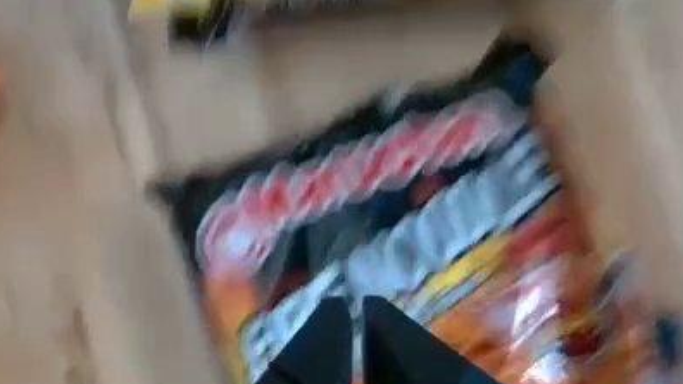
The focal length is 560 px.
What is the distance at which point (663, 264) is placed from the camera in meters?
0.19

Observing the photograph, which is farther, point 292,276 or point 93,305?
point 93,305

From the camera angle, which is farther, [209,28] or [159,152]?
[159,152]

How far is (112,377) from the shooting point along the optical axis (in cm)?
19.9

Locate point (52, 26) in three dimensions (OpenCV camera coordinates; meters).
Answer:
(-0.114, -0.065, 0.216)

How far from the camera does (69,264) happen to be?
20.5 centimetres

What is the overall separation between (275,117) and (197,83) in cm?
3.3

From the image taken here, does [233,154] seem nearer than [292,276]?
No

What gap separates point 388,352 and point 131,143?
0.525 ft

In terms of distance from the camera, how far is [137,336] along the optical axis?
20.0 centimetres

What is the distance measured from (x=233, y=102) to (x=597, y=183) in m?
0.13

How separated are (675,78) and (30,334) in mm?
247

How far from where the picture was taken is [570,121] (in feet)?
0.64

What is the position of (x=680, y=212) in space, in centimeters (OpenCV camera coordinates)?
(11.0, 0.7, 18.9)

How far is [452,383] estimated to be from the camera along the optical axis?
7.1 centimetres

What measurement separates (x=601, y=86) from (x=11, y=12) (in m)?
0.22

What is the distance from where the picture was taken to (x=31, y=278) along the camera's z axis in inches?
8.12

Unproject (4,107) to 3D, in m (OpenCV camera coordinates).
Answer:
(-0.134, -0.034, 0.215)

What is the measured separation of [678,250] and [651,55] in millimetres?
65

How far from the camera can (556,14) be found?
19.9 centimetres

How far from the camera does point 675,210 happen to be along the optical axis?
189 millimetres
